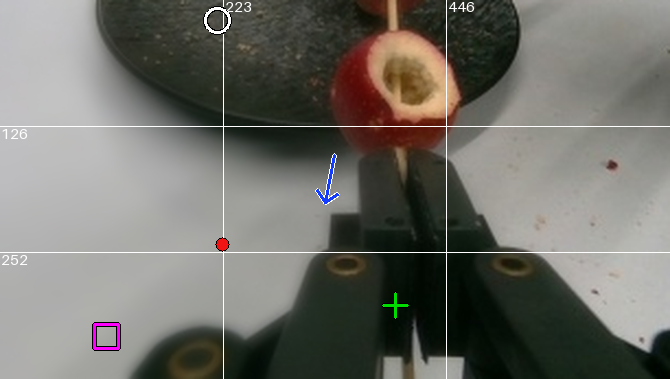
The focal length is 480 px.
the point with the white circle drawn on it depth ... 23.4 centimeters
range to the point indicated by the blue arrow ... 18.2 centimeters
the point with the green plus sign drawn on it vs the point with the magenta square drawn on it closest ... the point with the green plus sign drawn on it
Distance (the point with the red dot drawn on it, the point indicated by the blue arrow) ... 4.1 centimeters
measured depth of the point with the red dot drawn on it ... 16.7 centimeters
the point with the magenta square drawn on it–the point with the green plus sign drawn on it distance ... 10.5 centimeters
